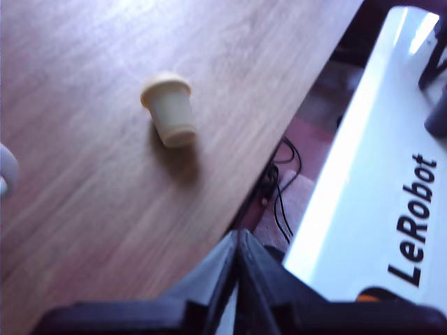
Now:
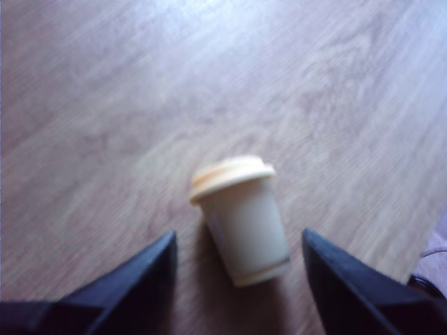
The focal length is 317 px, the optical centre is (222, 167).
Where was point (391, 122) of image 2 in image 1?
[265, 69]
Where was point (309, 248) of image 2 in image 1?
on the gripper
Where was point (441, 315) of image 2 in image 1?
on the gripper
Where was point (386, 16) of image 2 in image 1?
[260, 12]
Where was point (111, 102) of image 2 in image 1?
[86, 68]
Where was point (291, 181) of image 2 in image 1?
[207, 101]
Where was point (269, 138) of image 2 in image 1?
[191, 81]
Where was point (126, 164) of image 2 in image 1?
[102, 99]
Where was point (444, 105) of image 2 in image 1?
[297, 58]
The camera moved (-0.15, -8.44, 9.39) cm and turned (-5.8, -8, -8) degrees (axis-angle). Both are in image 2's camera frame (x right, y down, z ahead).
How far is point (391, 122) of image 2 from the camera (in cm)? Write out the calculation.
In image 1: (265, 69)
Lens distortion: small
With the camera's turn undone = (265, 69) rotated by (5.8, 8, 8) degrees = (330, 39)
Parallax in y = 39 - 122 = -83 px
Pixels from centre = 39 - 167 = -128 px
Depth = (focal length × move down - pixels from centre × move ahead) / parallax = (317 × (-8.44) - (-128) × 9.39) / (-83) = (-2675.48 - (-1201.92)) / (-83) = -1473.56 / (-83) = 17.8 cm
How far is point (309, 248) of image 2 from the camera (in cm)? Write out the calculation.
In image 1: it moves with the camera, so can't triangulate
Estimated depth ≈ 11.7 cm
